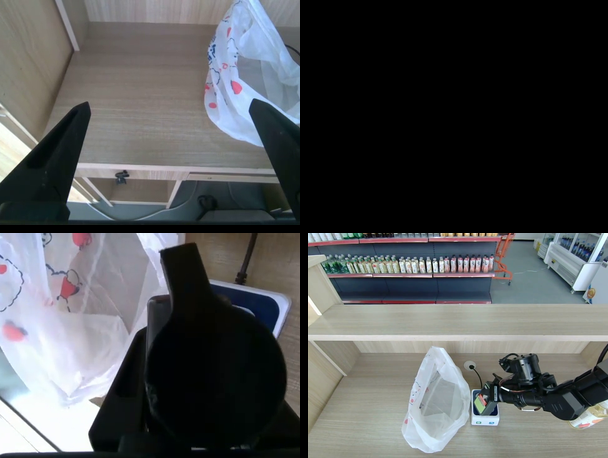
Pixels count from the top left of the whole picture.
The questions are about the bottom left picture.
Along the camera's viewing axis, the scanner at (263, 308) is 13.3 centimetres out.
From the lens, the spot at (250, 304) is about 13.7 centimetres away.
The real-world distance between the scanner at (263, 308) and the spot at (138, 317) is approximately 16.7 centimetres.
The spot at (5, 276) is at a depth of 24.2 centimetres.
The estimated depth of the spot at (5, 327) from the camera is 26.6 centimetres.
The spot at (7, 259) has a depth from the camera of 23.3 centimetres.
The spot at (138, 317) sits 27.2 centimetres from the camera.
